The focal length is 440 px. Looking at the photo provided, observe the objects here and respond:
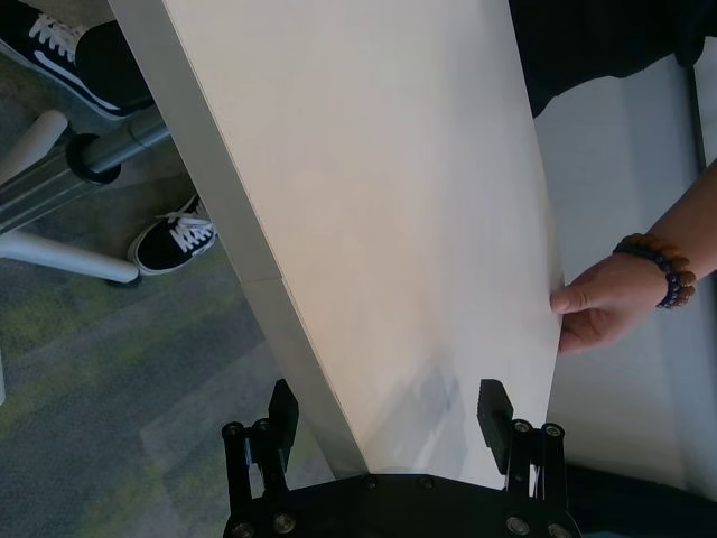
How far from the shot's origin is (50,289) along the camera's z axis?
2.511ft

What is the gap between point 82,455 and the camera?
76.9 centimetres

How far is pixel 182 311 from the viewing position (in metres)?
0.98

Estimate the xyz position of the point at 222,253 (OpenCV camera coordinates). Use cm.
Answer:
(-33.5, -4.3, 108.9)

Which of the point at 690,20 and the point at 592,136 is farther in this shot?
the point at 592,136

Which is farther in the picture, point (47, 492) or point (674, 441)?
point (674, 441)

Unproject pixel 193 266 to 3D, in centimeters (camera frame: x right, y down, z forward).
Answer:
(-38.0, -1.2, 101.6)

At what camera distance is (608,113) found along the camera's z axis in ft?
3.46

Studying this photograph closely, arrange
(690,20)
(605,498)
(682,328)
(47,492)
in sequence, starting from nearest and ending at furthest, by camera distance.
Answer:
(690,20) → (47,492) → (682,328) → (605,498)

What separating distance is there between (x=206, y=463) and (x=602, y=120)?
1.23 meters

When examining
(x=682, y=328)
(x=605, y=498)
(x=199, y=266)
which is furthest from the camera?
(x=605, y=498)

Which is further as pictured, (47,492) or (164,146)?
(164,146)

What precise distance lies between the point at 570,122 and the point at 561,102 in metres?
0.06

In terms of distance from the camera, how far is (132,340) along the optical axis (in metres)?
0.87

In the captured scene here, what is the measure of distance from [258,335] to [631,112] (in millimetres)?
1061

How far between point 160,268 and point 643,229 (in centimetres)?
116.2

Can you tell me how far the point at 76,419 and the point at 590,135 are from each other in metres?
1.27

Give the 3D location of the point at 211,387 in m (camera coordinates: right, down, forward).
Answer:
(-0.337, 0.265, 1.008)

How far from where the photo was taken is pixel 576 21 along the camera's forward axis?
508 mm

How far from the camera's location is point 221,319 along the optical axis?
106.0 centimetres

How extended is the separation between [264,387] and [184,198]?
0.51 m

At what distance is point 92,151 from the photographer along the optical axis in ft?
1.31

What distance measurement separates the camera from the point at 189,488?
3.042ft
